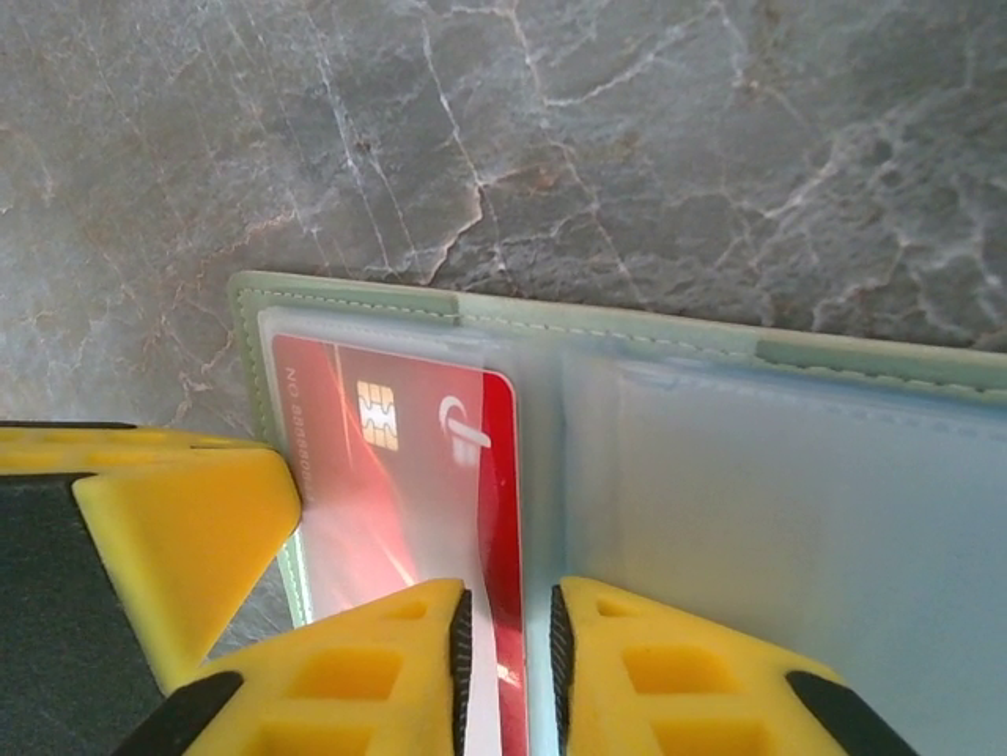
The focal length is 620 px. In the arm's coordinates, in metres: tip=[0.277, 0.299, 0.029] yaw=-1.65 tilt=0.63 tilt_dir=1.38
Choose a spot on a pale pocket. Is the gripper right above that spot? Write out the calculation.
Pale pocket: at (787, 522)
Going straight down, the gripper lands at: (518, 597)
Error right in the picture: about 0.034 m
Error up in the picture: about 0.024 m
Picture right, in the arm's axes = (cos(yaw), sin(yaw)) = (cos(-1.65), sin(-1.65)) = (-0.079, -0.997)
Picture up, in the arm's axes = (-sin(yaw), cos(yaw)) = (0.997, -0.079)
Move = error right * picture right + error up * picture up = 0.034 * (-0.079, -0.997) + 0.024 * (0.997, -0.079) = (0.021, -0.036) m
Goal = tip + move = (0.277, 0.299) + (0.021, -0.036) = (0.298, 0.263) m
Distance to move = sqrt(0.021^2 + (-0.036)^2) = 0.042 m
Lined up (within 0.02 m)? 0.042 >= 0.02, so no
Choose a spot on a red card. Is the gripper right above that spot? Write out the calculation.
Red card: at (408, 473)
Going straight down, the gripper lands at: (518, 597)
Error right in the picture: about -0.022 m
Error up in the picture: about 0.014 m
Picture right, in the arm's axes = (cos(yaw), sin(yaw)) = (cos(-1.65), sin(-1.65)) = (-0.079, -0.997)
Picture up, in the arm's axes = (-sin(yaw), cos(yaw)) = (0.997, -0.079)
Move = error right * picture right + error up * picture up = -0.022 * (-0.079, -0.997) + 0.014 * (0.997, -0.079) = (0.016, 0.021) m
Goal = tip + move = (0.277, 0.299) + (0.016, 0.021) = (0.293, 0.320) m
Distance to move = sqrt(0.016^2 + 0.021^2) = 0.026 m
Lined up (within 0.02 m)? 0.026 >= 0.02, so no
